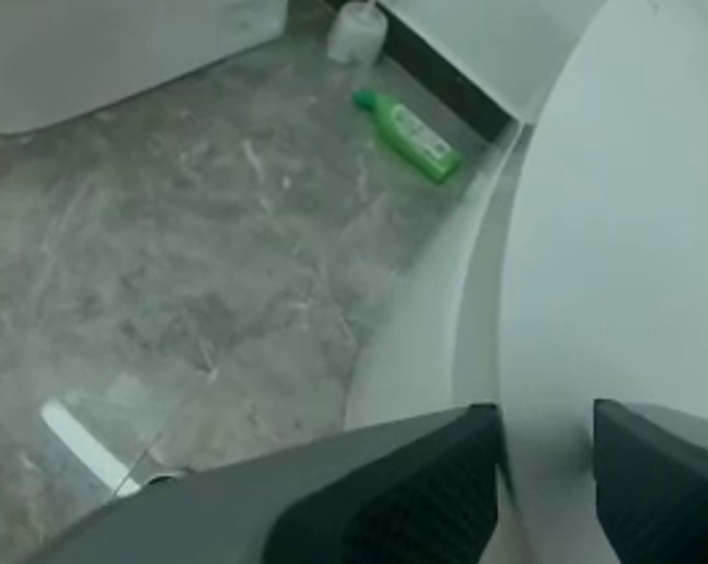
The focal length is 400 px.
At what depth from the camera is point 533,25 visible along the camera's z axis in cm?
58.8

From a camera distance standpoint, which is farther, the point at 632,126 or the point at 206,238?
the point at 206,238

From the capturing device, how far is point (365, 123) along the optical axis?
0.755 metres

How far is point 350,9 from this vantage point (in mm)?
738

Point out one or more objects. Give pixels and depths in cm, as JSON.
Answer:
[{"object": "green bottle", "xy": [413, 134], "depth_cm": 72.6}]

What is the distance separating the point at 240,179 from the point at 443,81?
47.4 centimetres

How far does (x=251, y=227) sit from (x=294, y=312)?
14.0 centimetres

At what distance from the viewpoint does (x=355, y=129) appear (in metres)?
0.743

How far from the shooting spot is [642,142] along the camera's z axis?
0.469 feet

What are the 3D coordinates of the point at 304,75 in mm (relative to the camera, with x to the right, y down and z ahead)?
(-117, -389, 759)

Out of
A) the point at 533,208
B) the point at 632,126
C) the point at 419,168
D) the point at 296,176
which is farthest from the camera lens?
the point at 419,168

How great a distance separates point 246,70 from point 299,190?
0.272 metres

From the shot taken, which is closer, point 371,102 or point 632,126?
point 632,126

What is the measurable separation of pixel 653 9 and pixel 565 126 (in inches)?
11.32

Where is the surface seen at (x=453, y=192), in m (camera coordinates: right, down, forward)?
(0.183, -0.169, 0.747)

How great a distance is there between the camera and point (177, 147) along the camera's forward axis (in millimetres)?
638

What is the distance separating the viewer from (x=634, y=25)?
196mm

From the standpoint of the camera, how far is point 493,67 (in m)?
0.703
